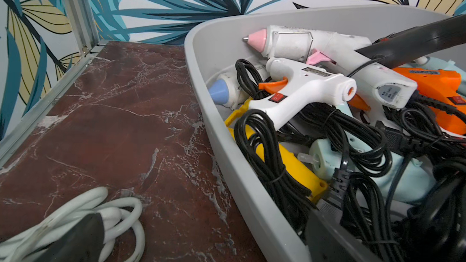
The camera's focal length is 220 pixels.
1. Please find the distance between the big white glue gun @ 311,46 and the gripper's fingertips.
approximately 25.7 cm
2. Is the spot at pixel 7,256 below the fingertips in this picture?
yes
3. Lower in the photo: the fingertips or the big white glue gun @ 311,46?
the fingertips
